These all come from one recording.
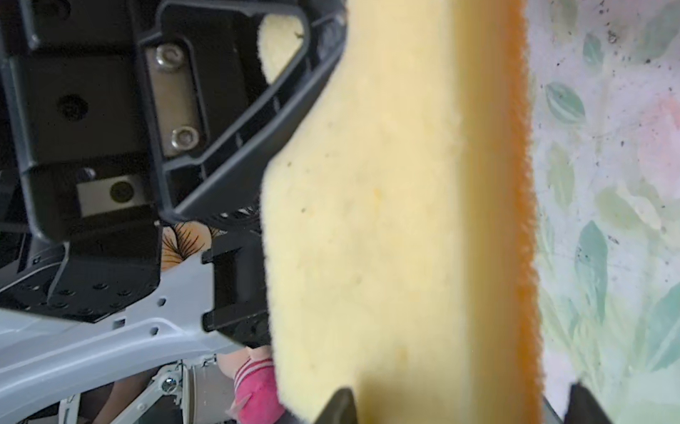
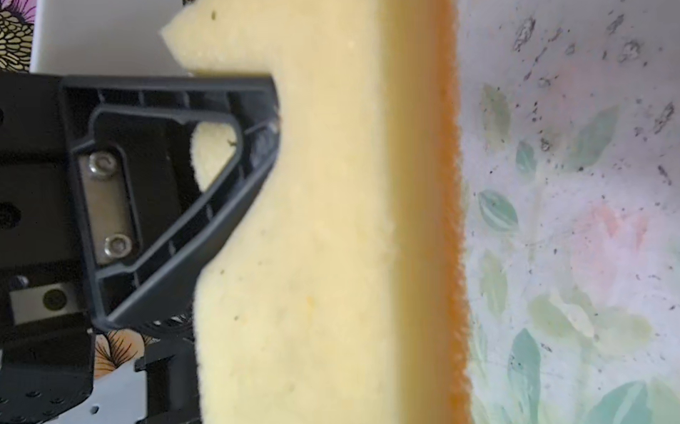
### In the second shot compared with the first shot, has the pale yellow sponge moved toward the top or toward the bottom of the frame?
toward the bottom

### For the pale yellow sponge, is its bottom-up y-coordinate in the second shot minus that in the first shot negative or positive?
negative

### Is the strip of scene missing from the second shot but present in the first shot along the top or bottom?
bottom

